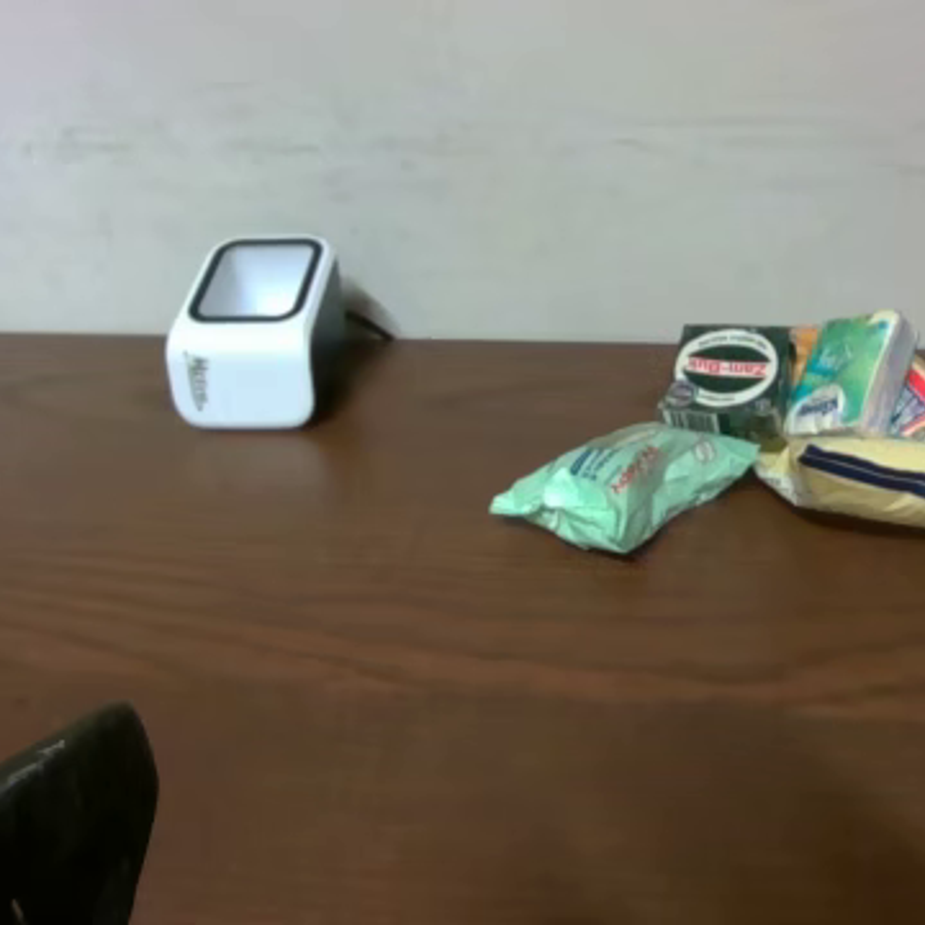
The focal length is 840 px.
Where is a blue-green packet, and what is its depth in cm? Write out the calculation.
Pixel: (643, 474)
Endpoints: (599, 437), (654, 533)
Span in pixels = sqrt((654 - 599)**2 + (533 - 437)**2) = 111 px
Actual span ~ 5.6 cm
Distance = focal length * actual span / span in pixels = 840 * 5.6 / 111 = 42.4 cm
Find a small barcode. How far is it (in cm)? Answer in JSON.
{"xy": [700, 422], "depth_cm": 44.0}
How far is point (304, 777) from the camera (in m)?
0.29
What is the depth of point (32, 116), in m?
0.58
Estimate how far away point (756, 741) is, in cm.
30.2
